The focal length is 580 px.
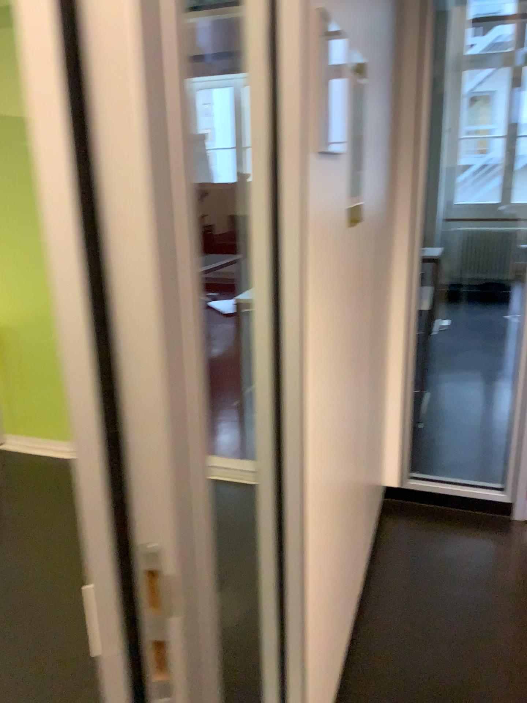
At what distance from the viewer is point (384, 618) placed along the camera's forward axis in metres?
1.99

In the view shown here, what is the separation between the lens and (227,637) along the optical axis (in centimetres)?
183

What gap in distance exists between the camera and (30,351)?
124 inches

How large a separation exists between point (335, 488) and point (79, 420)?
1.14 meters

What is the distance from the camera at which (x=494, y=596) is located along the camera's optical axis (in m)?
2.08

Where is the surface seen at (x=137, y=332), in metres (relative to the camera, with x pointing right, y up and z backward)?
(-0.11, 0.01, -0.52)

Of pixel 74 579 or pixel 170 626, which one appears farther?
pixel 74 579

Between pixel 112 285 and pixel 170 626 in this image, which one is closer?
pixel 112 285

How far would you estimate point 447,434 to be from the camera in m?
3.48

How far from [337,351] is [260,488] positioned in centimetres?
55

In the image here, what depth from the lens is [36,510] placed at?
2717 millimetres

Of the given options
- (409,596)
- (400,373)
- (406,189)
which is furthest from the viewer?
(400,373)

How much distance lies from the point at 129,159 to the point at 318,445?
2.87ft

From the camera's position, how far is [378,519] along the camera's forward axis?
2629 mm

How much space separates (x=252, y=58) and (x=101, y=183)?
1.49 ft

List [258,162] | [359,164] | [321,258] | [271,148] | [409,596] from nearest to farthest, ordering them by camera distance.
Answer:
[258,162] < [271,148] < [321,258] < [359,164] < [409,596]

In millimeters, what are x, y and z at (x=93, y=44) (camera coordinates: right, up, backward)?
(-130, 230, -446)

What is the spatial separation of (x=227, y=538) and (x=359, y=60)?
5.32ft

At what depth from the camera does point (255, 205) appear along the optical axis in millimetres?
854

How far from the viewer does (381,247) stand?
241cm

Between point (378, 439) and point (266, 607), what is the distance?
1.59 metres

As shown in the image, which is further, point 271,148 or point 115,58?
point 271,148

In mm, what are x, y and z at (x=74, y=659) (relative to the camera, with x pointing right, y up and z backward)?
(-595, -997, -1841)
